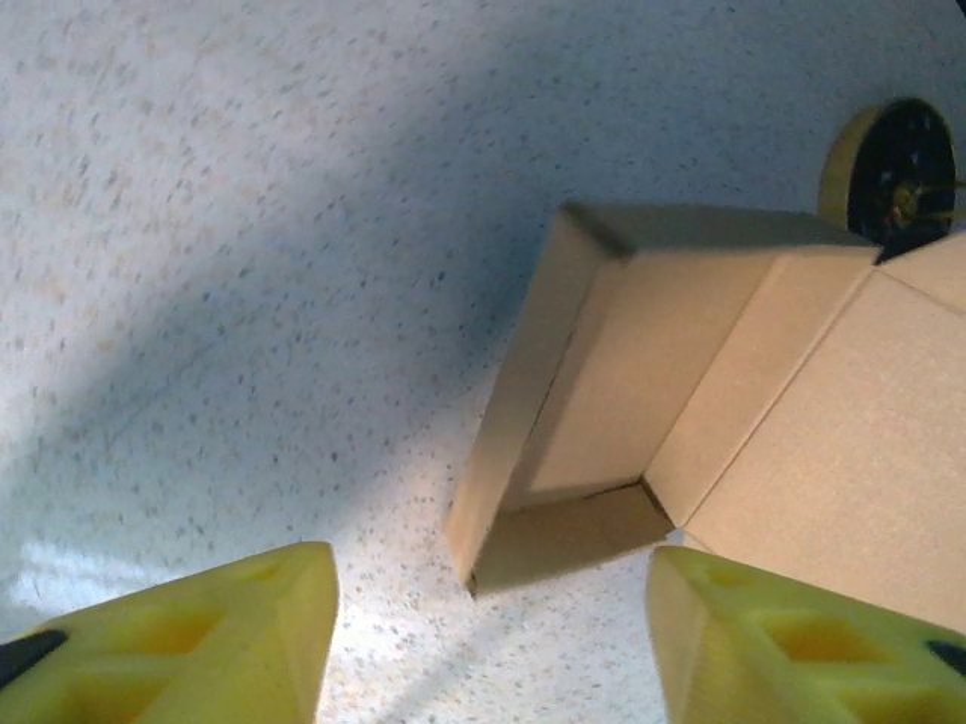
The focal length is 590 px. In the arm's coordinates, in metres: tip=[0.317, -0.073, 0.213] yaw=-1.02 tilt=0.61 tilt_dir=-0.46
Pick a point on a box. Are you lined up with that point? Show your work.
Box: pixel (716, 377)
Going straight down, the gripper lands at: (266, 375)
Error right in the image ≈ 0.228 m
Error up in the image ≈ -0.013 m
Image right, in the arm's axes = (cos(yaw), sin(yaw)) = (cos(-1.02), sin(-1.02)) = (0.523, -0.852)
Image up, in the arm's axes = (-sin(yaw), cos(yaw)) = (0.852, 0.523)
Move = error right · image right + error up · image up = 0.228 · (0.523, -0.852) + (-0.013) · (0.852, 0.523) = (0.108, -0.201) m
Goal = tip + move = (0.317, -0.073) + (0.108, -0.201) = (0.425, -0.274) m
Length of the move = √(0.108² + (-0.201)²) = 0.228 m
Lined up (within 0.02 m)? 0.228 ≥ 0.02, so no
